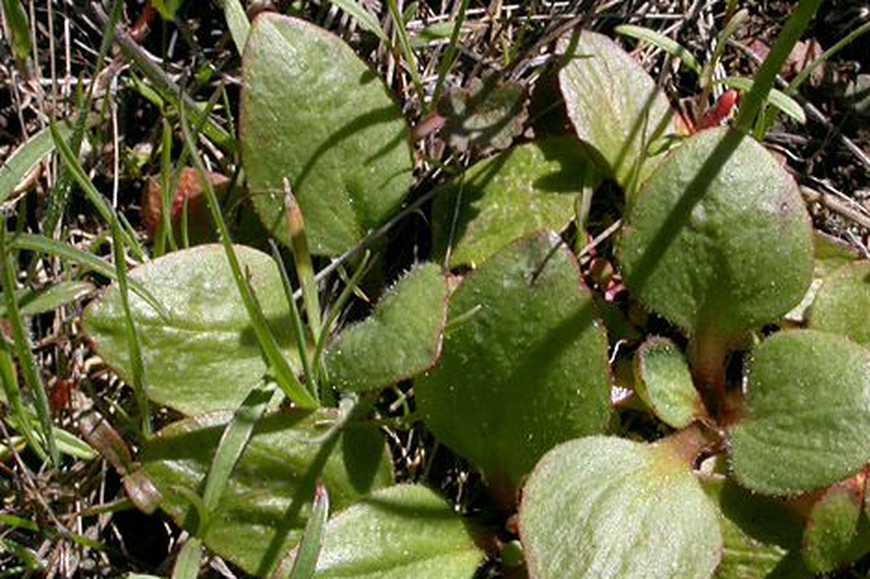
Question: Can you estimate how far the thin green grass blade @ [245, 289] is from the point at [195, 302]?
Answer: 0.017 m.

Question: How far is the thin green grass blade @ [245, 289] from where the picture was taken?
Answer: 0.197 m.

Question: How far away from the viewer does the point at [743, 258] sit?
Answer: 0.210 m.

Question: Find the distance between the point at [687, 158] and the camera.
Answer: 0.207 m.

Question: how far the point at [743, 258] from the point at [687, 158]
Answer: 0.015 m.

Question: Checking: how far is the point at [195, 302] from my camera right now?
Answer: 0.211 m.

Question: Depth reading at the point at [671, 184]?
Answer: 0.208 m.

